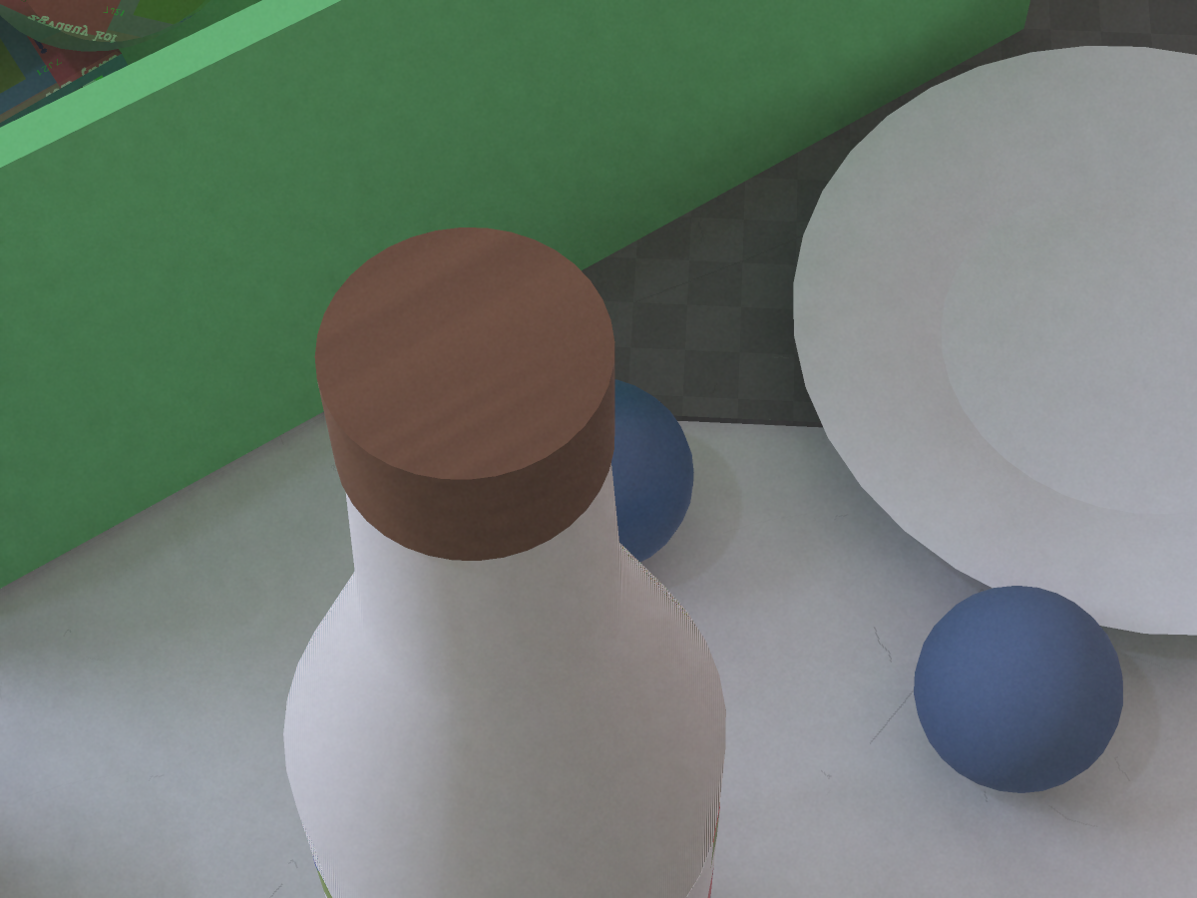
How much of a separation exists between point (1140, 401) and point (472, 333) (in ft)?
0.948

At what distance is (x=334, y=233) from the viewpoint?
1.455ft

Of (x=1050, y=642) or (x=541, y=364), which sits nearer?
(x=541, y=364)

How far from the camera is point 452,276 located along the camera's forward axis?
23.1cm

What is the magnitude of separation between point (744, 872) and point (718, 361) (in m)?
0.116

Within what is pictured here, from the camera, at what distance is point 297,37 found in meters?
0.393

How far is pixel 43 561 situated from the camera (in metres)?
0.471

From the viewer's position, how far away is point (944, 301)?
49.9 centimetres

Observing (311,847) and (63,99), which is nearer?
(311,847)

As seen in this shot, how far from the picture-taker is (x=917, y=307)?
1.623 feet

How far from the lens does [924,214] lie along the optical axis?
0.504 m

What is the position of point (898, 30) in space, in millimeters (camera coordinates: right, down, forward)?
(68, -94, 510)

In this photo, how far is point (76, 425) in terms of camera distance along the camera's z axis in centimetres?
44.2

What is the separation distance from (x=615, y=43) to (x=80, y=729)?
0.573 feet

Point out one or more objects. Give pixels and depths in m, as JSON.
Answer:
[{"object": "ball", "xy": [1018, 688], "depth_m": 0.418}]

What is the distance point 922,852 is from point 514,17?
0.179 metres

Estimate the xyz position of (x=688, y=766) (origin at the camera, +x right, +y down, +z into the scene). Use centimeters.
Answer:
(1.2, 4.1, 29.3)
